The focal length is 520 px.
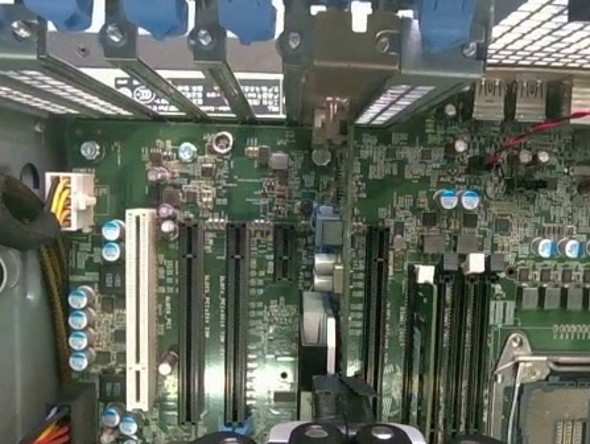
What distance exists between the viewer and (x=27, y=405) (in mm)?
212

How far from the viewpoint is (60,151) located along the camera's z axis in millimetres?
232

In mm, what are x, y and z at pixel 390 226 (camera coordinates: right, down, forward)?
(43, 2, 230)

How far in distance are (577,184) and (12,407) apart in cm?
25.5

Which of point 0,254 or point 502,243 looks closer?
point 0,254

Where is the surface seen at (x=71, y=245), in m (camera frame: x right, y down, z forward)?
(-0.097, 0.010, 0.230)

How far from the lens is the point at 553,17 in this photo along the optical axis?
13.7cm

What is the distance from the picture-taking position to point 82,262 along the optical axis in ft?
0.75

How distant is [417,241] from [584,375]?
0.10 meters

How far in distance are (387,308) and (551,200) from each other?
0.293 ft

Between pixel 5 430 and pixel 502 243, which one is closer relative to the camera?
pixel 5 430

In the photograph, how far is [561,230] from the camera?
0.760 feet

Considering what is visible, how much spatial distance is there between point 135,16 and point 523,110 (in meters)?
0.17

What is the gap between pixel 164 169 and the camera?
228mm

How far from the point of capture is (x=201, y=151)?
230 millimetres

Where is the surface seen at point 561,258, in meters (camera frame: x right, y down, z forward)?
(0.122, 0.017, 0.232)

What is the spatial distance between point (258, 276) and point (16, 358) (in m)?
0.10

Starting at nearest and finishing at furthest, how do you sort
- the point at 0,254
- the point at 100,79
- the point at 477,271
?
the point at 100,79, the point at 0,254, the point at 477,271

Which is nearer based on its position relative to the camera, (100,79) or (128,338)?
(100,79)

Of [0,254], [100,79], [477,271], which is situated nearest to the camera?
[100,79]

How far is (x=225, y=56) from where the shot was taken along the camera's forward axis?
12.2cm

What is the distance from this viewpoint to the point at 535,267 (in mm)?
233

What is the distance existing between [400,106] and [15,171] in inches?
5.73
